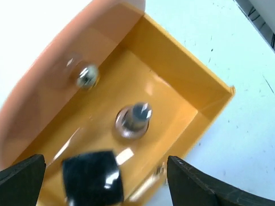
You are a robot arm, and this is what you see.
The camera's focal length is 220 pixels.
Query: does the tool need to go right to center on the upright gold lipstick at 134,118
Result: yep
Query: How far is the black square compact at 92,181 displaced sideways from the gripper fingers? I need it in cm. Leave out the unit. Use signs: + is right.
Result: -1.8
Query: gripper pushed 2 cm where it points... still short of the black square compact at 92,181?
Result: yep
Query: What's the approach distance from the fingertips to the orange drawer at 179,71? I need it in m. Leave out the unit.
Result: 0.144
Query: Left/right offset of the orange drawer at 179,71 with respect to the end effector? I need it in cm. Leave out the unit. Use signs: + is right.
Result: +8.4
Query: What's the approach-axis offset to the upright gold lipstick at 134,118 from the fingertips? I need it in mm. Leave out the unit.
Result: 54
